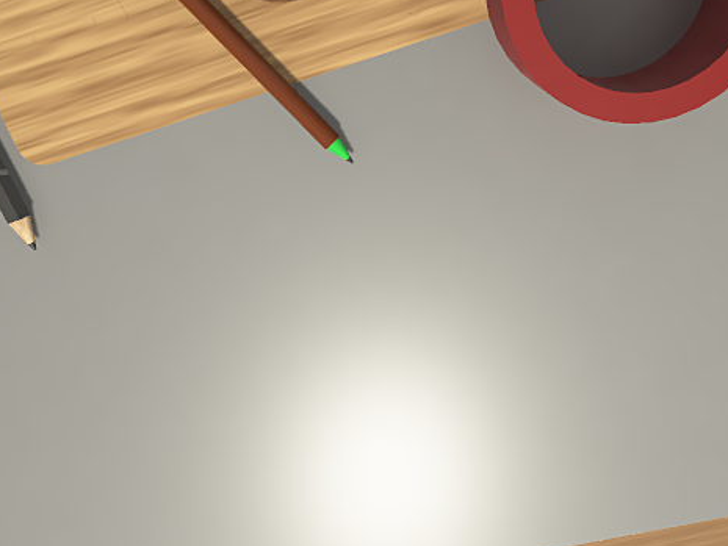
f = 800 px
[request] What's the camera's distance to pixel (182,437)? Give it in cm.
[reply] 38.3 centimetres
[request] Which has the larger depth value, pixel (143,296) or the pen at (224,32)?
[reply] Pixel (143,296)
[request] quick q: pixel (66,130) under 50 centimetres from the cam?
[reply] Yes
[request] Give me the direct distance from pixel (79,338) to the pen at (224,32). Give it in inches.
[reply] 6.0 inches
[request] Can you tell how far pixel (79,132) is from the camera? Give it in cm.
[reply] 33.5 centimetres
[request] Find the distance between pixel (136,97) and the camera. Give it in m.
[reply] 0.329 metres
